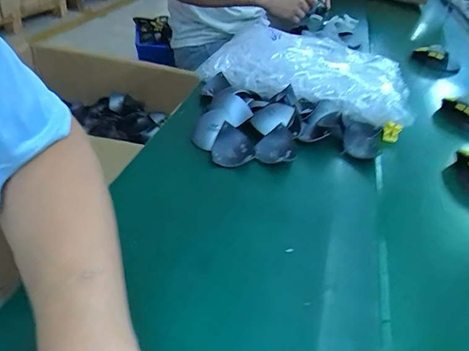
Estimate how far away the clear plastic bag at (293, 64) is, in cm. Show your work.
Edges: (204, 62), (413, 119)
Physical size ~ 39.5 cm
Size in pixels = sqrt((413 - 204)**2 + (119 - 62)**2) = 217 px
Focal length ~ 370 px
Distance = focal length * physical size / size in pixels = 370 * 39.5 / 217 = 67.4 cm
